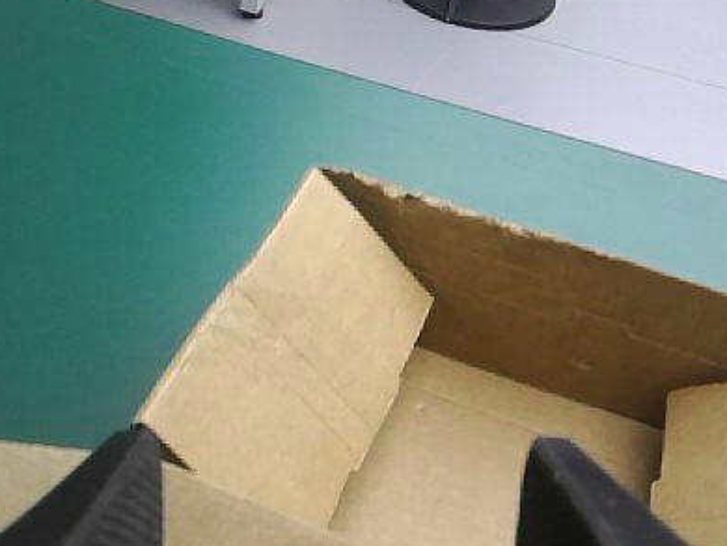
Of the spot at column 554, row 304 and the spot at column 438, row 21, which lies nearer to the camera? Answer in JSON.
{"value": "spot at column 554, row 304"}

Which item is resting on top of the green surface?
An open cardboard box

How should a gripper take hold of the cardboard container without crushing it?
Pinch one wall gently by its edge

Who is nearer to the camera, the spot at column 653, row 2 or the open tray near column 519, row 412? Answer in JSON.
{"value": "open tray near column 519, row 412"}

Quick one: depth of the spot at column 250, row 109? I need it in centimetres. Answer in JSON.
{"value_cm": 68.2}

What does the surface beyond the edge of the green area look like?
It is a smooth, pale grey surface with a thin line across it.

